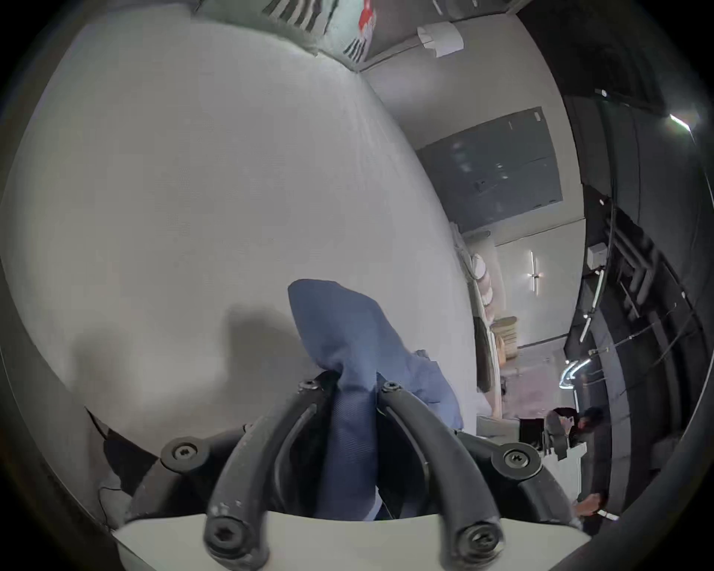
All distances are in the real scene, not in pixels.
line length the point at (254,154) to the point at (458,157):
10 ft
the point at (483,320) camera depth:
7 ft
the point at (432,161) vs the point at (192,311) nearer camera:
the point at (192,311)
